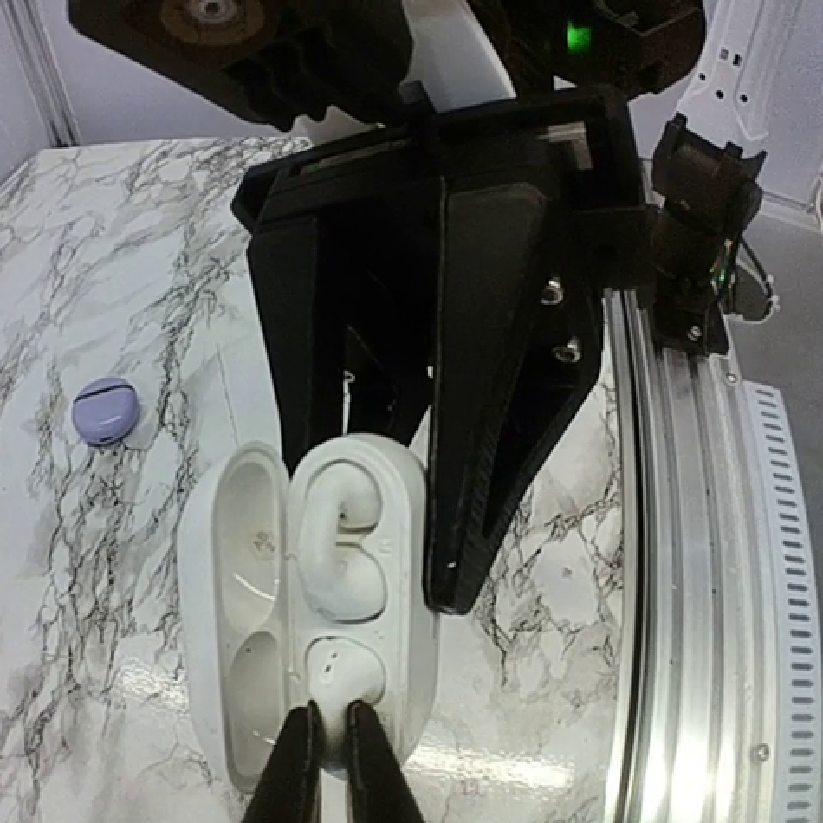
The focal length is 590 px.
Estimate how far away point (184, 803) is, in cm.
25.5
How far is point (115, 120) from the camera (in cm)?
70.3
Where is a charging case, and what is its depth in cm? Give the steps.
Position in the image: (269, 654)
Opposite edges: (182, 623), (423, 601)
Span in pixels = sqrt((423 - 182)^2 + (623 - 601)^2) = 242 px
True span: about 4.1 cm
Distance = focal length * true span / span in pixels = 590 * 4.1 / 242 = 10.0 cm
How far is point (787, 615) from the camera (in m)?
0.276
